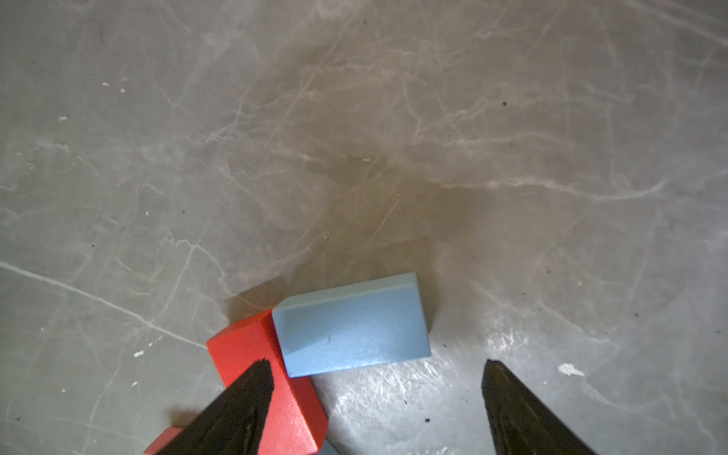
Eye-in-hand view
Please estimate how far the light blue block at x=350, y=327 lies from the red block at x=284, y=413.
1.9 in
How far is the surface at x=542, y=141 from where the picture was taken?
3.9 in
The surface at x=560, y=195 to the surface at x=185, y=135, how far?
6.4 in
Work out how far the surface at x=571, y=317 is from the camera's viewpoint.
4.2 in
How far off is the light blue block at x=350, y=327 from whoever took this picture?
4.0 in
